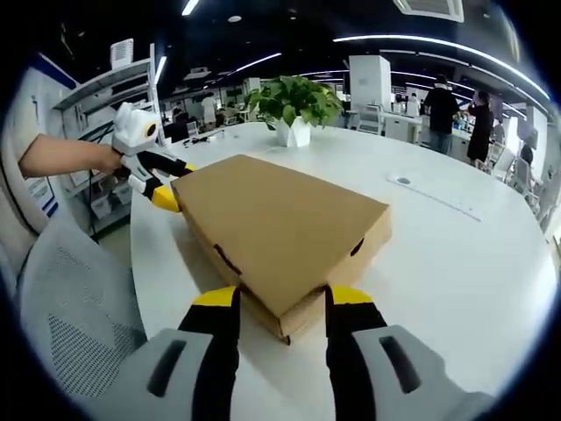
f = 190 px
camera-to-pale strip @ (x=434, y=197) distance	33.1 centimetres.
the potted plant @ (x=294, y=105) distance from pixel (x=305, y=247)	59.8 centimetres.
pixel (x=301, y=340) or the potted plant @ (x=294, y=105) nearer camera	Pixel (x=301, y=340).
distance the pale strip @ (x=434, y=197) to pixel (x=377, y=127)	293.4 centimetres.
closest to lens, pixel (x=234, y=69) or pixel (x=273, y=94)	Pixel (x=273, y=94).
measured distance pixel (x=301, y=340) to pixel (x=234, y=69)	713.4 centimetres.
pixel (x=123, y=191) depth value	173.6 centimetres.
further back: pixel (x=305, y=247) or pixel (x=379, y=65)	Pixel (x=379, y=65).
